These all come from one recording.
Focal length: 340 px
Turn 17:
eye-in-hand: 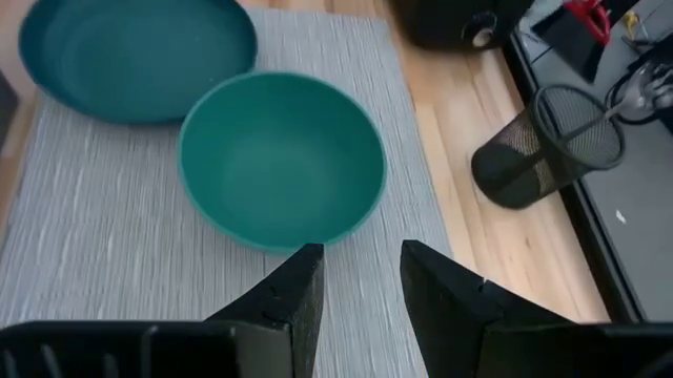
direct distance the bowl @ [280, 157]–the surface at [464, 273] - 25 cm.
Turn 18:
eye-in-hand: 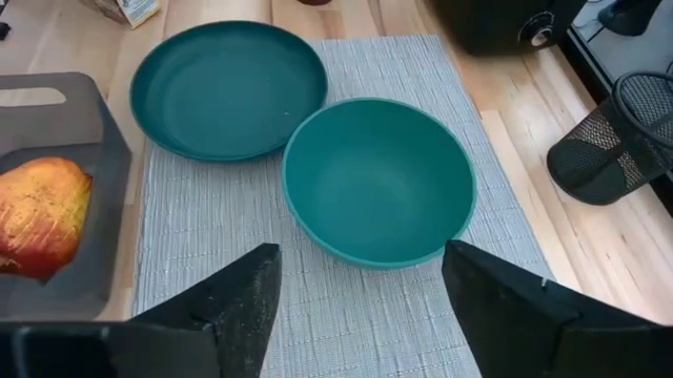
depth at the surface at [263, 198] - 32 cm.
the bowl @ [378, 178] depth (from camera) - 33 cm.
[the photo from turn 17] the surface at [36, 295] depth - 23 cm.
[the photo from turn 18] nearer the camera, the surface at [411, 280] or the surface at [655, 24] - The surface at [411, 280].
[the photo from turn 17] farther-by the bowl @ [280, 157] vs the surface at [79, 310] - 7 cm.
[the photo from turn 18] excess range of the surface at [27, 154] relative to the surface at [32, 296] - 8 cm.
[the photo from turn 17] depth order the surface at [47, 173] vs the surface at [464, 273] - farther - The surface at [47, 173].
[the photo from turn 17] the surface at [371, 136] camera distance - 28 cm.
